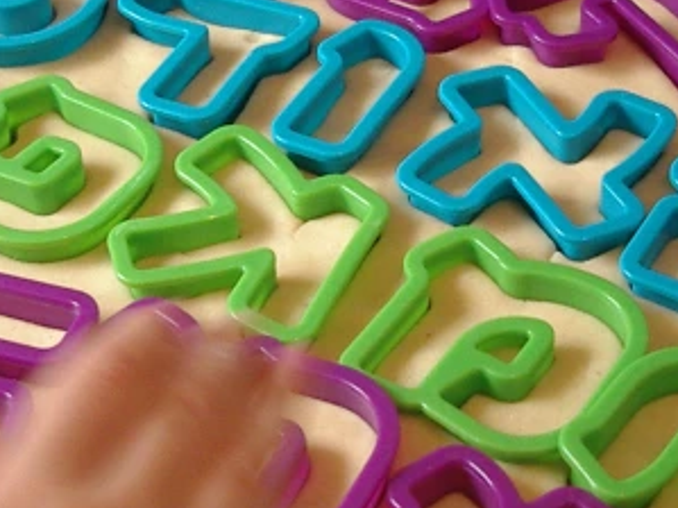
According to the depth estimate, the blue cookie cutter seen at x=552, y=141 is 57.3 centimeters from the camera.
